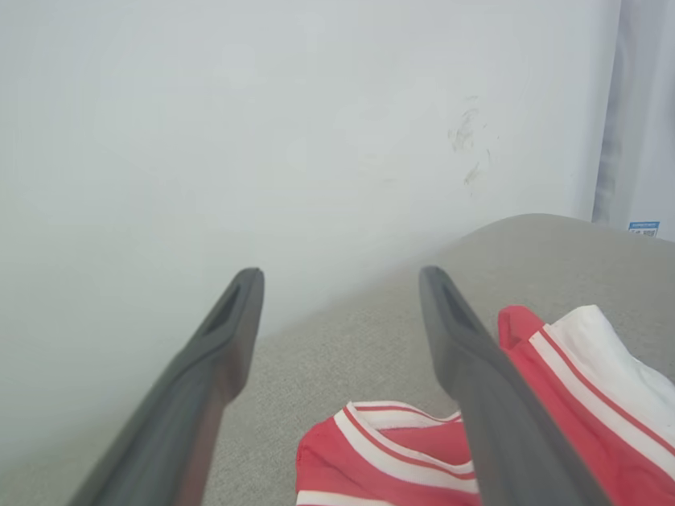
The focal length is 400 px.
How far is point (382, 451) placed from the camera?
256 mm

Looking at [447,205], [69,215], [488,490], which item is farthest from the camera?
[447,205]

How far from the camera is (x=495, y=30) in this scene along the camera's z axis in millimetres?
693

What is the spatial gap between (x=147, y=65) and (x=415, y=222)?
1.576 feet

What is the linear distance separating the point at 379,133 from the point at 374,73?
8.9cm

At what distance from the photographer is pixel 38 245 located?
1.430 feet

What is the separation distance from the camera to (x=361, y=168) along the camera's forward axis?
63.0 centimetres

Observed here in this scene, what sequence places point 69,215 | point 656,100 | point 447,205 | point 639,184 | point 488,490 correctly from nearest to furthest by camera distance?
point 488,490 < point 69,215 < point 447,205 < point 656,100 < point 639,184

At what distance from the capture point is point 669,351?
0.330 meters

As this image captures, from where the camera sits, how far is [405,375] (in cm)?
34.7

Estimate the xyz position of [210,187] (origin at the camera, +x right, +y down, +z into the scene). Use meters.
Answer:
(-0.164, -0.084, 0.515)

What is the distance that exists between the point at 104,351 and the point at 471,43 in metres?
0.743

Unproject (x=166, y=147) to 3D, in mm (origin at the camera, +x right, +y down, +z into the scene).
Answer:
(-204, -126, 475)

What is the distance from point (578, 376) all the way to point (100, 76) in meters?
0.518

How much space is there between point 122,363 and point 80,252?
0.516 ft

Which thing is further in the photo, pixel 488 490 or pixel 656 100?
pixel 656 100

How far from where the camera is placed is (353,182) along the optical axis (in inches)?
24.76

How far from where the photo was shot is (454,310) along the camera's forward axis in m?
0.089

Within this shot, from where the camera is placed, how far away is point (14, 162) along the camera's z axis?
1.327ft

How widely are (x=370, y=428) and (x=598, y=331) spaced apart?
0.167 metres

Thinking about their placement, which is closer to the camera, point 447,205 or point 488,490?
point 488,490

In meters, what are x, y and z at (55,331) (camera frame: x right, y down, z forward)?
(-0.332, 0.093, 0.469)

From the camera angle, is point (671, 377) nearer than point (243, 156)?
Yes
